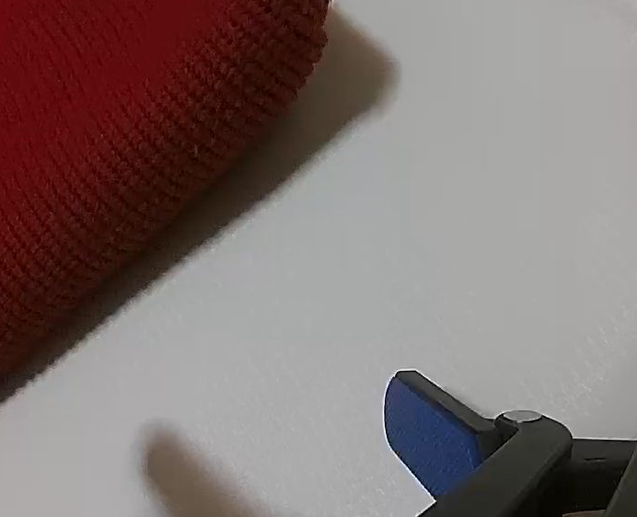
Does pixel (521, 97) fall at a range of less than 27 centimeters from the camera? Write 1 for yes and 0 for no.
1

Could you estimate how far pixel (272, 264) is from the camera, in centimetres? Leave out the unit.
21.1

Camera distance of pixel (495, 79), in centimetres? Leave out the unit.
20.9

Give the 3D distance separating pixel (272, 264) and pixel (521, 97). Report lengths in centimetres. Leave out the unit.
9.3

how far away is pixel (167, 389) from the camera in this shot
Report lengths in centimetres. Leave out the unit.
20.8

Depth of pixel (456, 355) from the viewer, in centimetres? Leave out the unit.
18.3

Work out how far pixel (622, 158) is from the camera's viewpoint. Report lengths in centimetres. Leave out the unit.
18.6

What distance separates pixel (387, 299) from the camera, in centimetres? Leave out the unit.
19.6

